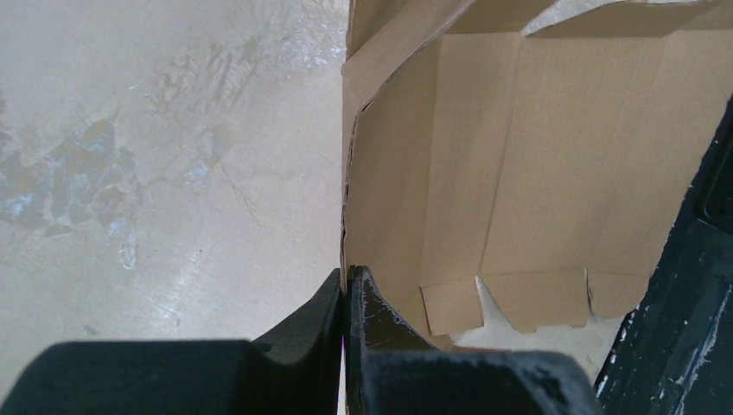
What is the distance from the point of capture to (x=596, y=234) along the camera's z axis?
27.7cm

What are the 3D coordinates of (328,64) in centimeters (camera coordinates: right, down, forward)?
(-3.5, -11.6, 29.4)

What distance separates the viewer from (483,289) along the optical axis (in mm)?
290

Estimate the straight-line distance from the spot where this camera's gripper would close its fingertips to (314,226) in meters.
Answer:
0.14

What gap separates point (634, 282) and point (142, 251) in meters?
0.39

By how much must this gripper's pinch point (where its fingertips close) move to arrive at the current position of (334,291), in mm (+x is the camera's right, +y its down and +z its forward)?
(-4, 2, -28)

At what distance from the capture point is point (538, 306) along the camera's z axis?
0.947 ft

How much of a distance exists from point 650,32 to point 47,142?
0.42 metres

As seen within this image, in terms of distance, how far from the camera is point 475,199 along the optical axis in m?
0.26

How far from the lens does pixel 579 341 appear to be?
0.30 m

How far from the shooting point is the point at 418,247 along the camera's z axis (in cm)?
25.8

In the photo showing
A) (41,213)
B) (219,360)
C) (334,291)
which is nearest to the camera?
(219,360)

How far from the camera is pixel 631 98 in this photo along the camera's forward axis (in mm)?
238

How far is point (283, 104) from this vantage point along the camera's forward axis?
0.954ft

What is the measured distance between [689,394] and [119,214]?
46.7 centimetres

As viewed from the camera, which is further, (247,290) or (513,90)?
(247,290)

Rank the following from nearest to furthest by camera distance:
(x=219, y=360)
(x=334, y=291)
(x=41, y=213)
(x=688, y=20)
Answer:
1. (x=219, y=360)
2. (x=334, y=291)
3. (x=688, y=20)
4. (x=41, y=213)

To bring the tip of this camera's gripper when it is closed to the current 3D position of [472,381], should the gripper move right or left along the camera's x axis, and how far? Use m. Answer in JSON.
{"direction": "right", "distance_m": 0.017}

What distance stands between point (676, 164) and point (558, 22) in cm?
13.6

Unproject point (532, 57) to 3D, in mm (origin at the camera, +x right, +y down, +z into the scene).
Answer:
(98, -93, 225)

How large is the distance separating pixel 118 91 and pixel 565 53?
320mm

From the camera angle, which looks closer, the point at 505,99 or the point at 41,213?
the point at 505,99

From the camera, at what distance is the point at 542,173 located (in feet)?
0.85

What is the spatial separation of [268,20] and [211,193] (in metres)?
0.14

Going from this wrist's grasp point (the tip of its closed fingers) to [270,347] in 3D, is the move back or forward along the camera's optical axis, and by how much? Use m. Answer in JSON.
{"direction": "back", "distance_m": 0.073}

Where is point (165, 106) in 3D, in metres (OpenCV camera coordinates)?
(-0.160, -0.080, 0.285)

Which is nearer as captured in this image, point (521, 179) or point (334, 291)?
point (334, 291)
